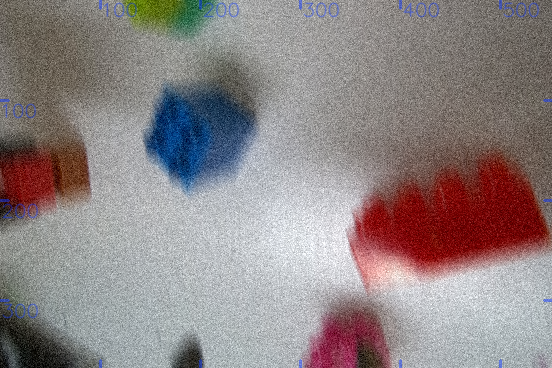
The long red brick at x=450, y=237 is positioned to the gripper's right.
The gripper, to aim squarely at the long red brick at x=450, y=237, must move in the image up.
